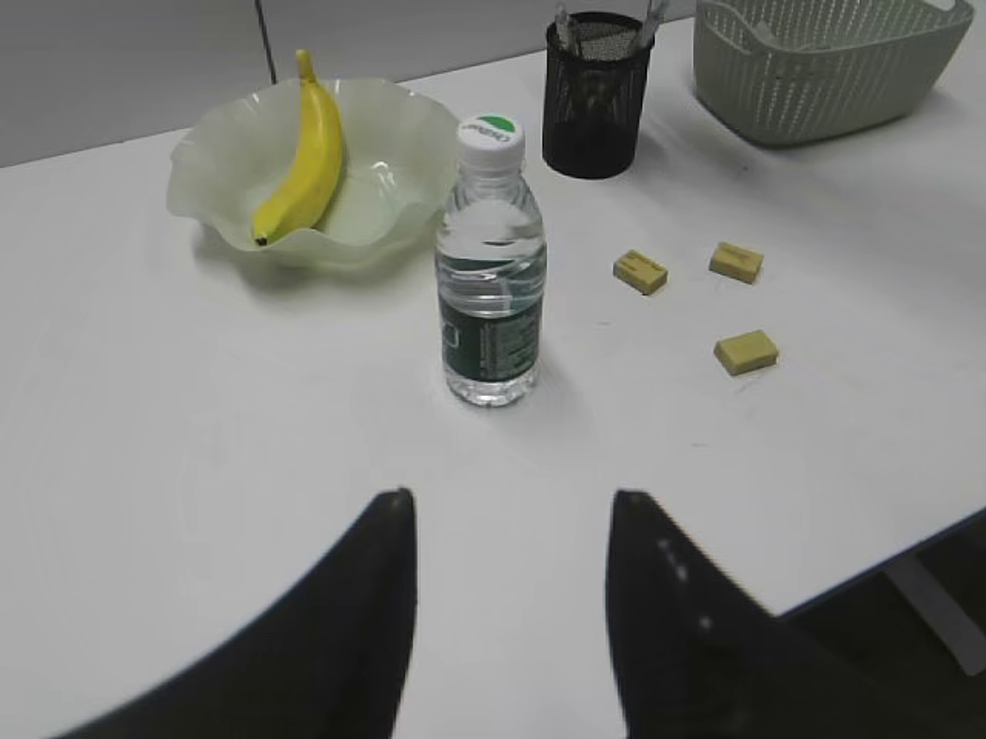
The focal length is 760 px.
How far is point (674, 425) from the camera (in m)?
0.443
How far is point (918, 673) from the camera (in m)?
1.042
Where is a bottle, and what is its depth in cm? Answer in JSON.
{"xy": [490, 277], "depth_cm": 37.6}
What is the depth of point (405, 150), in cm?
60.3
